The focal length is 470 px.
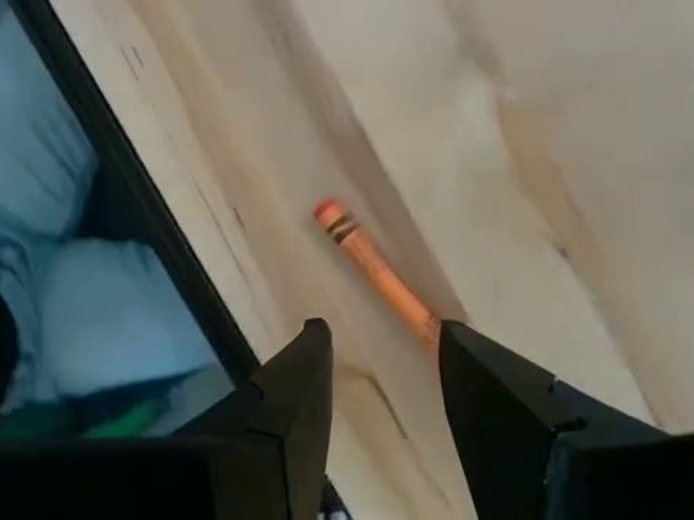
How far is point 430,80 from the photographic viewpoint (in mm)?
134

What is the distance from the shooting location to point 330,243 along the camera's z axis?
6.59 inches

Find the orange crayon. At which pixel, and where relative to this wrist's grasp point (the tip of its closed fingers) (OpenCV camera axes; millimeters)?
[375, 263], offset (-2, -17, 47)

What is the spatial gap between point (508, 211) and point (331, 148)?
0.197ft

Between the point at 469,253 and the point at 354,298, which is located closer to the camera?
the point at 469,253

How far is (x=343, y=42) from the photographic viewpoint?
14.2 centimetres

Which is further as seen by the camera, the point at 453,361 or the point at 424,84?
the point at 424,84

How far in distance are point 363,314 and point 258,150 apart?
0.070 m

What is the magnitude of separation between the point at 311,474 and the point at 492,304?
9.0 centimetres

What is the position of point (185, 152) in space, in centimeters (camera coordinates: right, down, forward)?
(-6.4, -4.3, 18.5)

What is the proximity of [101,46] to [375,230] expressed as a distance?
13.6cm

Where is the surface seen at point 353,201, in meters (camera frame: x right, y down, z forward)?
(0.002, -0.020, 0.158)

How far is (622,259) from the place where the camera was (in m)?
0.126

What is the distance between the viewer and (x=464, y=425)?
0.088 m

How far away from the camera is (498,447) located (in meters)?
0.074

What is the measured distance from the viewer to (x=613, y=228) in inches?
4.89

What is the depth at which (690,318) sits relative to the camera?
0.402 ft

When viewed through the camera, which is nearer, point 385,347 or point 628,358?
point 628,358
